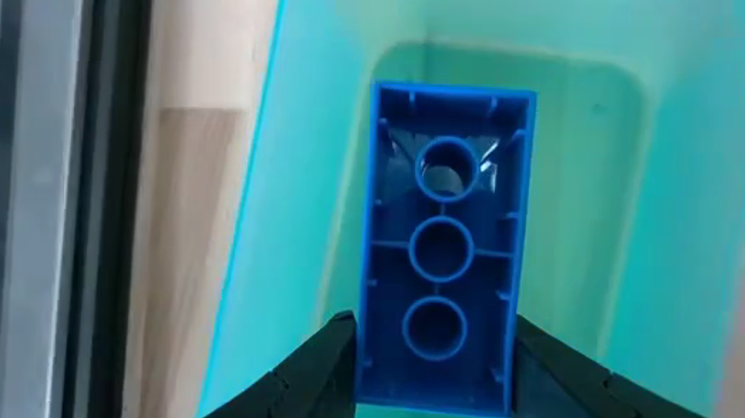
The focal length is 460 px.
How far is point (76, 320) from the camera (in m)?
0.19
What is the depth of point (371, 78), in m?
0.19
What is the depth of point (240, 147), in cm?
19.8
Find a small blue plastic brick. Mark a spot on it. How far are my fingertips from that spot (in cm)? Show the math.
Where the fingertips would meet: at (427, 333), depth ≈ 11.0 cm
Small blue plastic brick: at (404, 368), depth ≈ 9.6 cm
Forward = object depth - fingertip depth = 9.6 - 11.0 = -1.4 cm
Right of the fingertips ≈ -0.6 cm
Down from the fingertips ≈ 0.5 cm
Distance = √(forward² + right² + down²) = √((-1.4)² + (-0.6)² + 0.5²) = 1.6 cm
